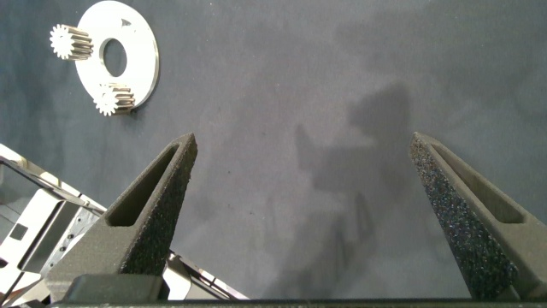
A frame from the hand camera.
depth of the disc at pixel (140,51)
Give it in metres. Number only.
0.350

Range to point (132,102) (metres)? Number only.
0.370

